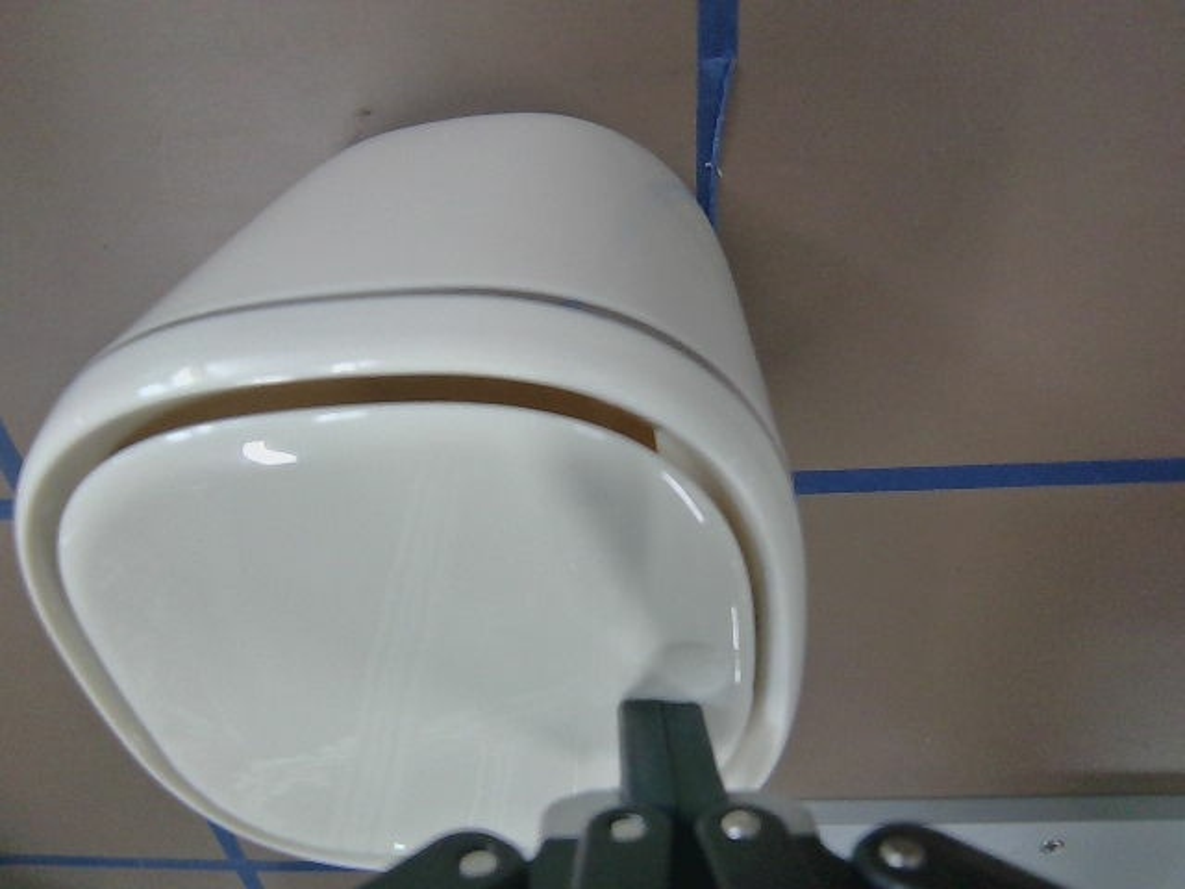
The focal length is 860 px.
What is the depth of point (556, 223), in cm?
14.4
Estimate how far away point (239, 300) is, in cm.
11.7
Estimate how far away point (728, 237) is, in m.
0.24
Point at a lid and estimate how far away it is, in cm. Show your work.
Position in the image: (373, 621)
Edges: (104, 667), (749, 586)
Span in the image = sqrt((749 - 104)^2 + (667 - 586)^2) = 650 px
Real span: about 10.5 cm
Distance = focal length * real span / span in the image = 860 * 10.5 / 650 = 13.9 cm
